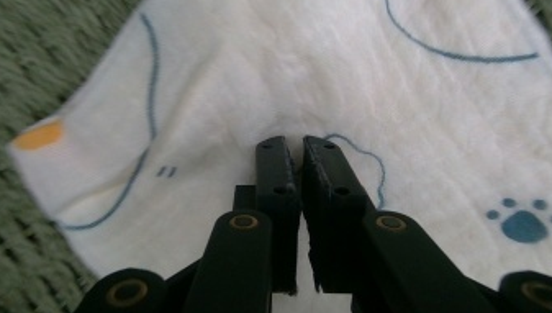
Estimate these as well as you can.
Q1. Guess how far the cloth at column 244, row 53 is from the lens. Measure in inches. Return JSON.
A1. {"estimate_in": 3.7}

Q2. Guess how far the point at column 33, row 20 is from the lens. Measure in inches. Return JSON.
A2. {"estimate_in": 4.4}

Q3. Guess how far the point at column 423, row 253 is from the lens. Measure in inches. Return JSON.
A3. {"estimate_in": 2.5}

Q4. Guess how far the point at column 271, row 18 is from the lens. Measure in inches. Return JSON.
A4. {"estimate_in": 3.6}

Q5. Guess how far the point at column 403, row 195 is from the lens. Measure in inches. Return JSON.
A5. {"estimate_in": 4.0}

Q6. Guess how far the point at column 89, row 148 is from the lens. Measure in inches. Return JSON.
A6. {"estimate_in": 3.8}

